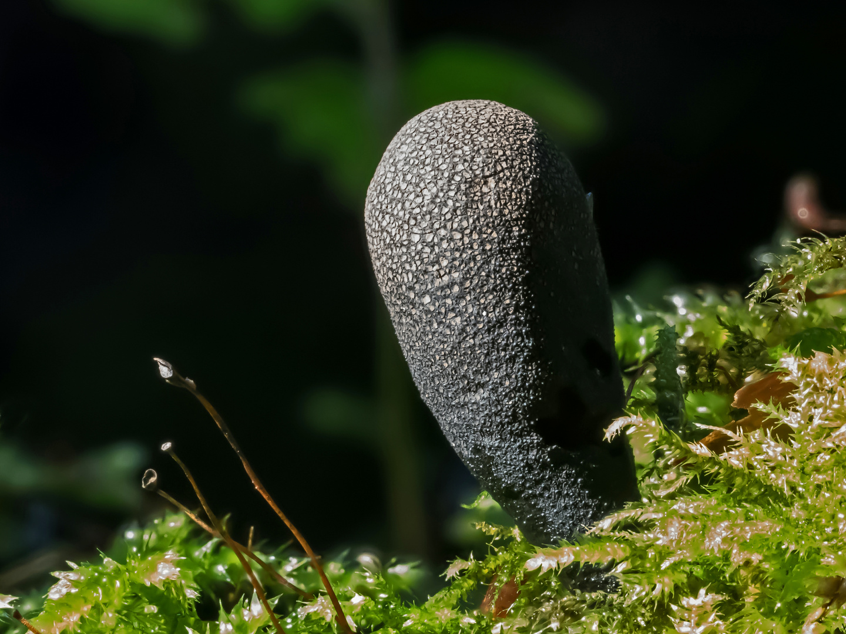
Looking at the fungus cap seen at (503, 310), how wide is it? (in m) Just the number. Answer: 0.019
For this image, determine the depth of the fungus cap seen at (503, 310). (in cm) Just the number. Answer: 7.0
